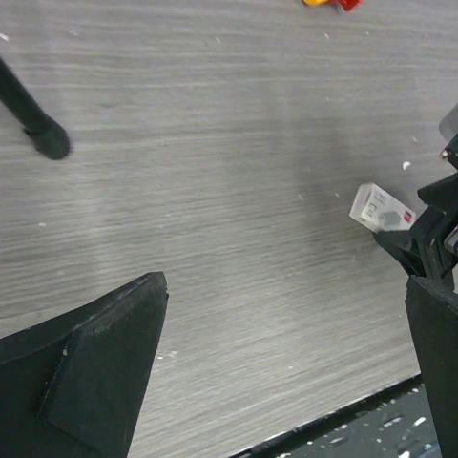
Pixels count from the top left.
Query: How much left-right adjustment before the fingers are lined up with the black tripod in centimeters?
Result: Approximately 12.5 cm to the left.
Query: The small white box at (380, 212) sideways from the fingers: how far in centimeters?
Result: Around 7.7 cm to the right.
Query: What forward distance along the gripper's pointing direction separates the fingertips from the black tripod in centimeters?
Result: Estimated 9.0 cm.
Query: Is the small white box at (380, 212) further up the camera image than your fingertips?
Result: Yes.
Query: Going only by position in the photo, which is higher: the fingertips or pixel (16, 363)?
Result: The fingertips are higher in the photo.
